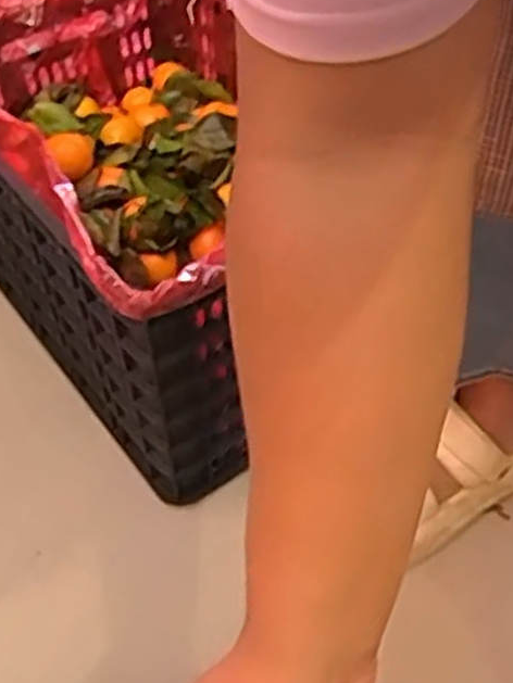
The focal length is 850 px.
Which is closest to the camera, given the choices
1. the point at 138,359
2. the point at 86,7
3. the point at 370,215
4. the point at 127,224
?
the point at 370,215

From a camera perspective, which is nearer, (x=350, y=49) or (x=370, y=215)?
(x=350, y=49)

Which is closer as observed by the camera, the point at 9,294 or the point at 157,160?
the point at 157,160

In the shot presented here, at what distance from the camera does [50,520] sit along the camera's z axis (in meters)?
0.791

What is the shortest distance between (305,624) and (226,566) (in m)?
0.414

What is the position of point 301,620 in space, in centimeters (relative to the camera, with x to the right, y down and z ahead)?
(1.7, 10.8, 34.5)

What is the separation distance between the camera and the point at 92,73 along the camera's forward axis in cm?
94.8

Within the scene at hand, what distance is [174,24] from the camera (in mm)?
966

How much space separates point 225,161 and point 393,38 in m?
0.616

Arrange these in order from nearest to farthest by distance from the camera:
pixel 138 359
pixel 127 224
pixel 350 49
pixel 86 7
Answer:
pixel 350 49
pixel 138 359
pixel 127 224
pixel 86 7

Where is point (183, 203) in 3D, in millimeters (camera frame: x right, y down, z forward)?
(-71, -134, 818)

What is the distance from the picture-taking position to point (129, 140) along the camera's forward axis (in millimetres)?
891

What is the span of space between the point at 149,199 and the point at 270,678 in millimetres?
543

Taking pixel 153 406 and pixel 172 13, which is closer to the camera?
pixel 153 406

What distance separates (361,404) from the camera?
1.023 feet

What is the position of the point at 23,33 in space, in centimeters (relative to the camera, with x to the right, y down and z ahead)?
(-24.7, -32.7, 87.4)

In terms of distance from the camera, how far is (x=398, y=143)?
0.920 feet

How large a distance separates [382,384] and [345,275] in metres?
0.045

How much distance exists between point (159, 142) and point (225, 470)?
34.8 cm

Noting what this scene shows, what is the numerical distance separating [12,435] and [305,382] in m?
0.602

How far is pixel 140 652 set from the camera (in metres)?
0.709

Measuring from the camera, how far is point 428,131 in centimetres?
28.2

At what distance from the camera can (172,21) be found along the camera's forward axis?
96.3 cm
